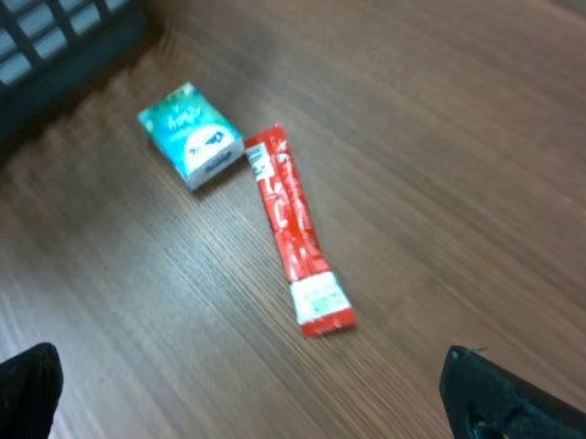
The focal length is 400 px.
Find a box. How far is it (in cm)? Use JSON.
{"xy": [197, 138], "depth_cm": 28.8}
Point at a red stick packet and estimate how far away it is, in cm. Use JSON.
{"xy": [324, 311], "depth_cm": 24.4}
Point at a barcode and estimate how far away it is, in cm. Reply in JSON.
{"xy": [259, 160], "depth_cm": 29.9}
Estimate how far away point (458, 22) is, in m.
0.354
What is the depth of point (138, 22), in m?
0.372
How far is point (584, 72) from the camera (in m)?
0.314
